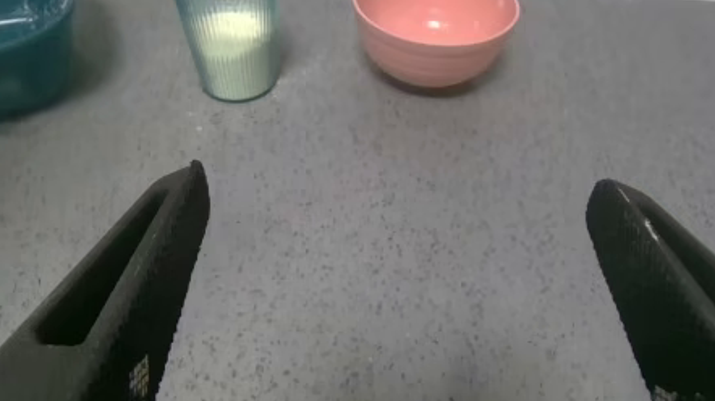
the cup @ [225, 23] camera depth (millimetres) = 413
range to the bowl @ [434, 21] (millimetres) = 536
